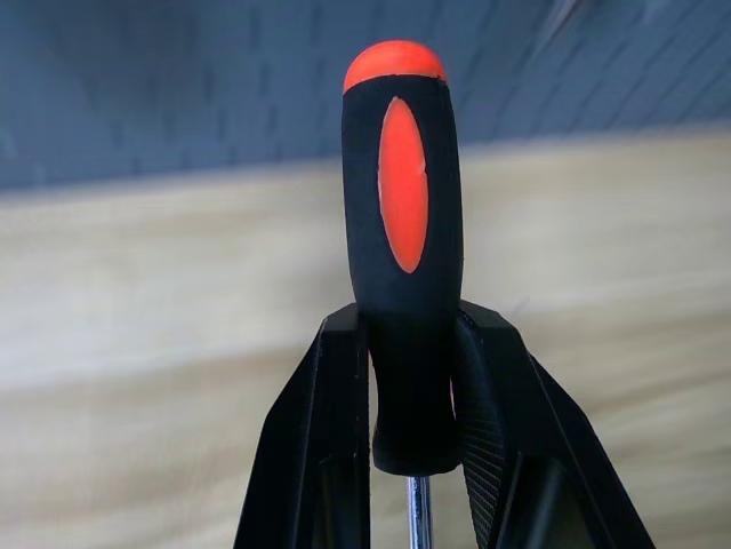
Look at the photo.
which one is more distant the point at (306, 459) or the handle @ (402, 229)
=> handle @ (402, 229)
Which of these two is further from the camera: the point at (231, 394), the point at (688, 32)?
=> point at (688, 32)
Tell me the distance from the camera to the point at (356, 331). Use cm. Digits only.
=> 8.3
